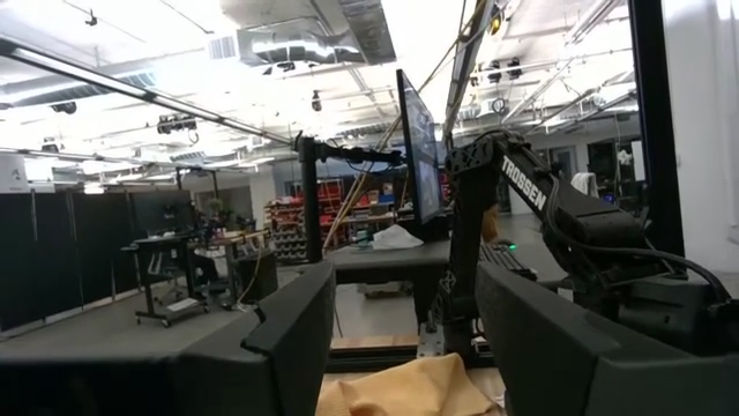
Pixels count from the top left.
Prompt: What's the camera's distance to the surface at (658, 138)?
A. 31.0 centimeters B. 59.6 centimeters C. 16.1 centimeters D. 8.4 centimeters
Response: B. 59.6 centimeters

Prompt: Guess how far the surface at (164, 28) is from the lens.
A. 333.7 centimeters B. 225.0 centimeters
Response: A. 333.7 centimeters

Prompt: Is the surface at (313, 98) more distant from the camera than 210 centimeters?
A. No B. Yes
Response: B. Yes

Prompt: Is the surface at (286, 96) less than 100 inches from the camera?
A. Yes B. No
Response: B. No

